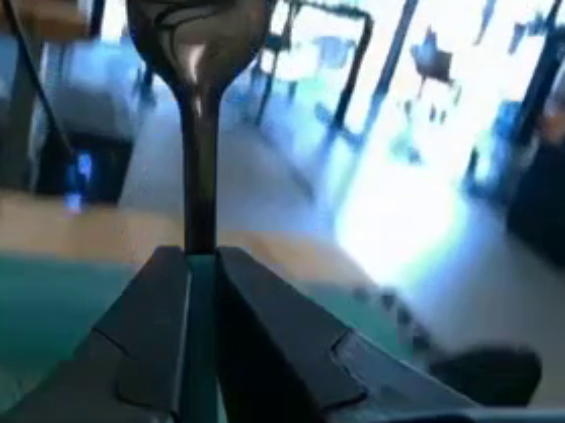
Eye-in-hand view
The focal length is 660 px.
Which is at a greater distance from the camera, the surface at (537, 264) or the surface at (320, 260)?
the surface at (537, 264)
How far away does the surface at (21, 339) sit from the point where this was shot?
~0.28 m
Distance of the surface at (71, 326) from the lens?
~0.28 m
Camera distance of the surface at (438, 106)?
~4.27 m
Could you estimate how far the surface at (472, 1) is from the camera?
~4.08 m
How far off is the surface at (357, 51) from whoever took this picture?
~4.19 m
